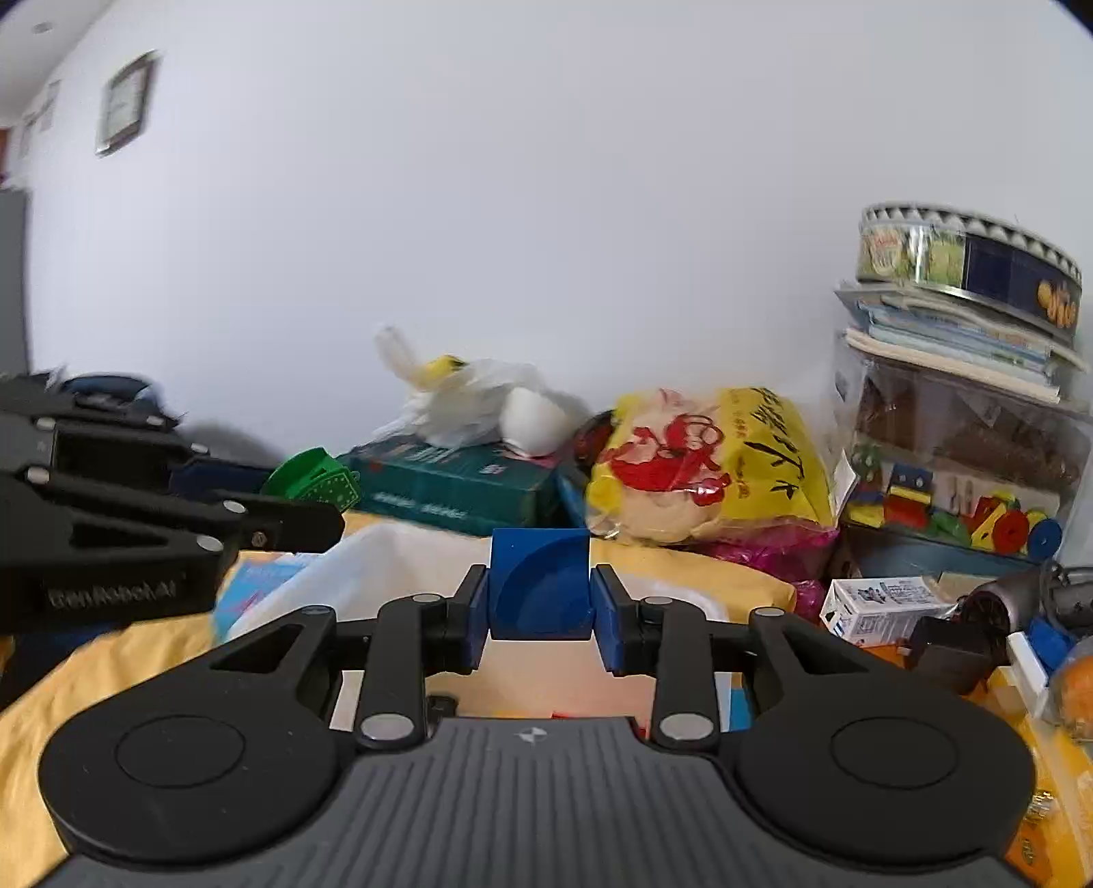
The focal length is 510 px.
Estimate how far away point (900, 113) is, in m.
0.42
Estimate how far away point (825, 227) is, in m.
0.53
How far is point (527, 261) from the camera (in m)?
0.68
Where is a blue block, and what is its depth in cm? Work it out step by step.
Location: (540, 599)
Edges: (540, 529), (540, 639)
Size in pixels = 639 - 529 = 110 px
Actual size ~ 2.9 cm
Depth = focal length * actual size / size in pixels = 510 * 2.9 / 110 = 13.4 cm
